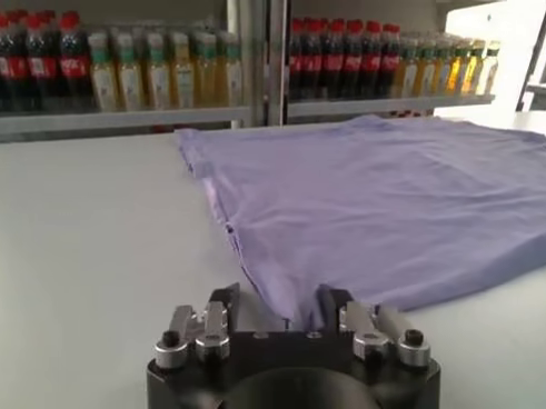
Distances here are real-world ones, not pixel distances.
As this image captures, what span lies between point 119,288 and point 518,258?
29.6 centimetres

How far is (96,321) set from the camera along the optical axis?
0.21 m

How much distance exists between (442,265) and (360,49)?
106.5 cm

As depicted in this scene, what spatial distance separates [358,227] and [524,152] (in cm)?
36.9

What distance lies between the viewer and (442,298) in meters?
0.26

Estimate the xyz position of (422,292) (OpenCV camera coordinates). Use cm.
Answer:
(10.3, 6.1, 25.6)

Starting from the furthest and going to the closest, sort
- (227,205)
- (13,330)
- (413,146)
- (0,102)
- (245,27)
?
(245,27) → (0,102) → (413,146) → (227,205) → (13,330)

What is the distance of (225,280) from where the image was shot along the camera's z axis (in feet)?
0.83

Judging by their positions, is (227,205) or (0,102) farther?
(0,102)

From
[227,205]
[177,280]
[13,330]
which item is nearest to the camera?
[13,330]

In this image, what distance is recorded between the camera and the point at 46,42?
884mm

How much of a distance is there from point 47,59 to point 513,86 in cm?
180.1

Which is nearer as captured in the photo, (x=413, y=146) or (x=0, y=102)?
(x=413, y=146)

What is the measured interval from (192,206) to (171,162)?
12.6cm

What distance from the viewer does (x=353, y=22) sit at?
4.178ft

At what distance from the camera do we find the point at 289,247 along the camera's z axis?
0.28 m

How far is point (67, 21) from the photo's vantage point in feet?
3.08

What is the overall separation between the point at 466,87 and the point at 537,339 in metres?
1.39

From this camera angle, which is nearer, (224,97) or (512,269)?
(512,269)

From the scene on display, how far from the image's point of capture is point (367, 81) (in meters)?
1.24

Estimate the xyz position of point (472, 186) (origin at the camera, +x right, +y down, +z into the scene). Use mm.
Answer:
(209, -19, 394)

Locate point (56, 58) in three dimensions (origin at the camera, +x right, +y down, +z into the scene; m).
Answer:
(-0.548, -0.369, 0.903)

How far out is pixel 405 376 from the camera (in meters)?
0.15
